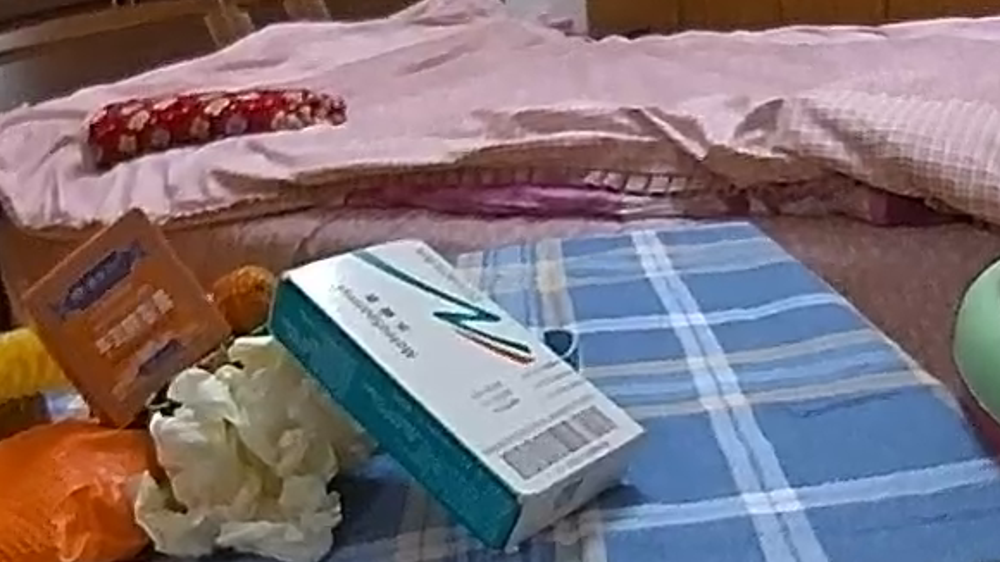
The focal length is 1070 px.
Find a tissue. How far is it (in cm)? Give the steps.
Location: (256, 447)
Opposite edges: (213, 551), (291, 358)
Size in pixels = √((291 - 213)² + (551 - 358)²) = 208 px
True size ≈ 5.3 cm
Distance from the camera = focal length × true size / size in pixels = 1070 × 5.3 / 208 = 27.3 cm
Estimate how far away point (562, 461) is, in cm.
24.7
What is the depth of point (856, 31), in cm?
228.3
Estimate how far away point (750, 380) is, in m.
0.331
